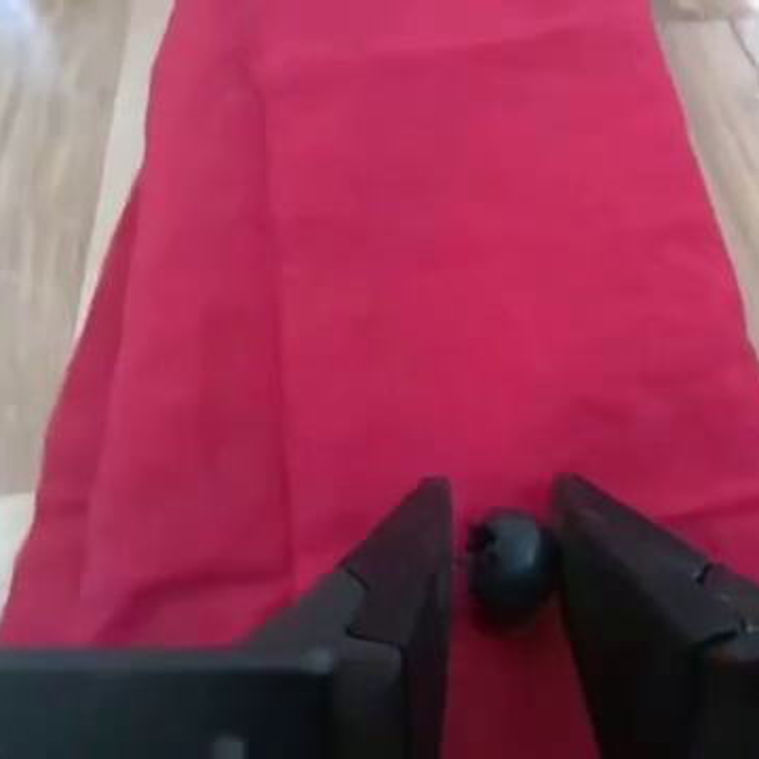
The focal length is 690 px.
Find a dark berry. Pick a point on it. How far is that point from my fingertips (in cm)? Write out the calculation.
Where the fingertips would meet: pixel (503, 500), depth ≈ 10.9 cm
Dark berry: pixel (502, 563), depth ≈ 9.8 cm
Ahead = object depth - fingertip depth = 9.8 - 10.9 = -1.1 cm
Right of the fingertips ≈ -0.1 cm
Down from the fingertips ≈ 0.7 cm
Distance = √(ahead² + right² + down²) = √((-1.1)² + (-0.1)² + 0.7²) = 1.3 cm
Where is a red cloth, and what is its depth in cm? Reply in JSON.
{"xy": [435, 277], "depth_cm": 13.3}
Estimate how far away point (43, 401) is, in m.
0.13
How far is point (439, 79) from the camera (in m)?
0.16
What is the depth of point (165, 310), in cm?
12.8
